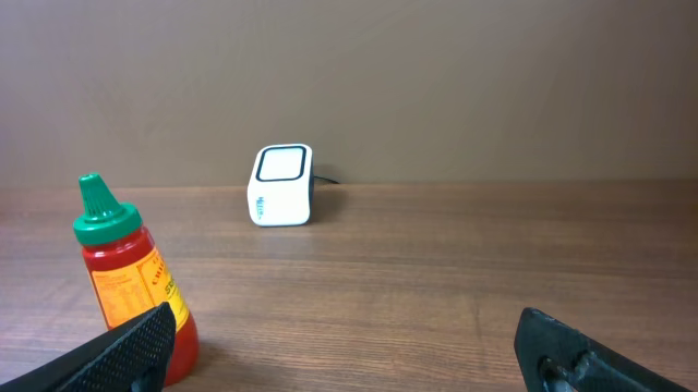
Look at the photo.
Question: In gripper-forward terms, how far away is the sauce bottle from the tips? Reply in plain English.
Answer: Approximately 13.8 centimeters.

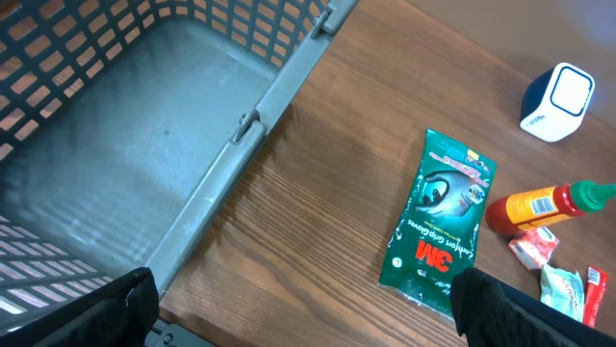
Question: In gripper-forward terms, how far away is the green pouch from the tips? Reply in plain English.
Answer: Approximately 30.9 centimeters.

